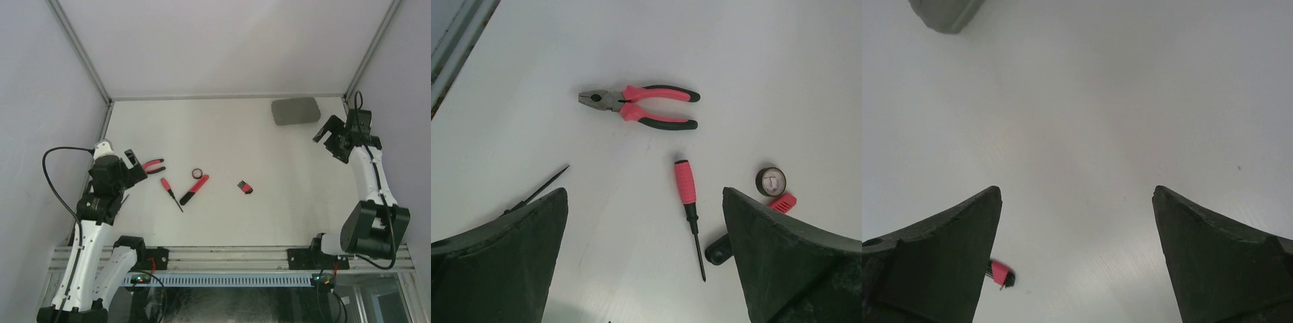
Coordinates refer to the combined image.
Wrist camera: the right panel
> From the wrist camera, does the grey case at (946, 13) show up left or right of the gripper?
I'm going with left.
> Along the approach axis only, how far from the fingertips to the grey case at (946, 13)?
Roughly 9.4 inches.
